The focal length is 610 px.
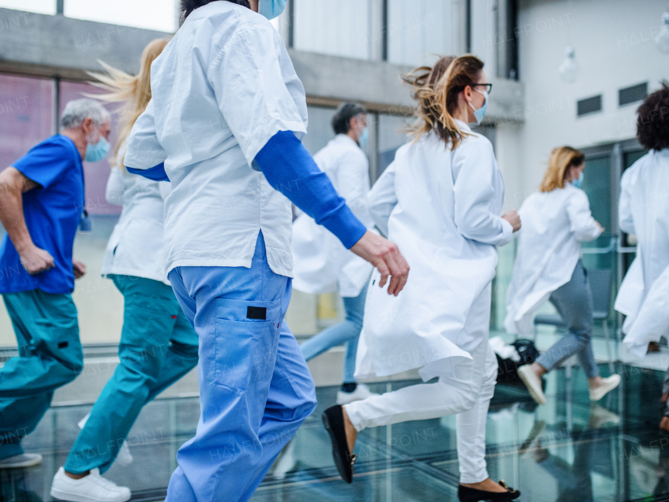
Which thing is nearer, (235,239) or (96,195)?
(235,239)

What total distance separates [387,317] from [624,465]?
1363mm

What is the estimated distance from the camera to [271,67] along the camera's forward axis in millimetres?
1178

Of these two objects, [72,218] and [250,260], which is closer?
[250,260]

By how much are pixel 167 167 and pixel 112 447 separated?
1.30 meters

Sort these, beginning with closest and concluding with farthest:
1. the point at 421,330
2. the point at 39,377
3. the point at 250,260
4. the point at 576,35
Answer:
the point at 250,260
the point at 421,330
the point at 39,377
the point at 576,35

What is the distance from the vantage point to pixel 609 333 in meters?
5.09

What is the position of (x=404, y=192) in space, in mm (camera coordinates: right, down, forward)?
(250, -208, 2157)

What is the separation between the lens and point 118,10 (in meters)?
5.12

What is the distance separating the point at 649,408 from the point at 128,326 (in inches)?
119

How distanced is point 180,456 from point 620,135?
618 cm

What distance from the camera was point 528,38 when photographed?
756 centimetres

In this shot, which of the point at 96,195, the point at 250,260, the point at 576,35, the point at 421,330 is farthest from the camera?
the point at 576,35

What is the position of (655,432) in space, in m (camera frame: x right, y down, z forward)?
(1.62, 0.92, 3.06)

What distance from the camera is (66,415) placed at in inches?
138

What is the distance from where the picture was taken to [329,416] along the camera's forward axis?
213cm

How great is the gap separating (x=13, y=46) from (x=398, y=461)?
14.0 ft

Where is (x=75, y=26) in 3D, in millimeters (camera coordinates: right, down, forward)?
(-2080, -1797, 4900)

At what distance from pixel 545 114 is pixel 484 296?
5.83m

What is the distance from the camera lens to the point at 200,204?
1.21 meters

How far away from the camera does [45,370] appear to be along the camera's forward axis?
2.29 metres

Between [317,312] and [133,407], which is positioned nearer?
[133,407]

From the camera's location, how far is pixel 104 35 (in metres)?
5.02
